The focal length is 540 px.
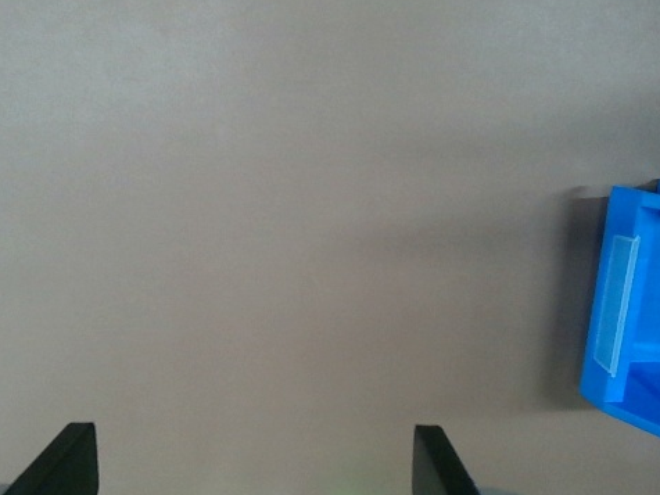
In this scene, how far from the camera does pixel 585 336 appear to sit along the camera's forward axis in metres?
0.651

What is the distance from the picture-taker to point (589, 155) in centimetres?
59.4

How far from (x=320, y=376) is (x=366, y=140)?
0.942ft

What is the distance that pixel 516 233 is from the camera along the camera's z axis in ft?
2.019

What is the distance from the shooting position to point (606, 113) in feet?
1.911

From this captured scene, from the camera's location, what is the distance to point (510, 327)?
2.121 feet

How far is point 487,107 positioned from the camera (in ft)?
1.895

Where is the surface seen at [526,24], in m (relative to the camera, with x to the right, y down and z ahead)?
(0.196, -0.224, 0.557)

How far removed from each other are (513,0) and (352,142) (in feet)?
0.686

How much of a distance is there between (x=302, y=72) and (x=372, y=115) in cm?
8.6

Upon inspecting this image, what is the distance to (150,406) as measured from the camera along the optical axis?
0.665 meters

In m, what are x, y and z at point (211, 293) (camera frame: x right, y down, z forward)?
(-0.140, 0.054, 0.626)

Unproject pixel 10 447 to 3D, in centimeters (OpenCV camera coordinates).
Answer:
(-42.6, 26.7, 67.7)

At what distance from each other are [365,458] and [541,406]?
22.7 centimetres

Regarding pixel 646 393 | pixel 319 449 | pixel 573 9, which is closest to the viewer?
pixel 573 9

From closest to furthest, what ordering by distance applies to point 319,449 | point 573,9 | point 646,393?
point 573,9 → point 646,393 → point 319,449

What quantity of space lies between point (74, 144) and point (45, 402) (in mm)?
336

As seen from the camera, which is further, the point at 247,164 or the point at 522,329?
the point at 522,329

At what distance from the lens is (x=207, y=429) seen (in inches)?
26.57

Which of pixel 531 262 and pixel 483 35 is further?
pixel 531 262

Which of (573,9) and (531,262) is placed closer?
(573,9)

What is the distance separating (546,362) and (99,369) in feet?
1.798

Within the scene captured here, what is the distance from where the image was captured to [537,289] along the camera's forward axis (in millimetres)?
634
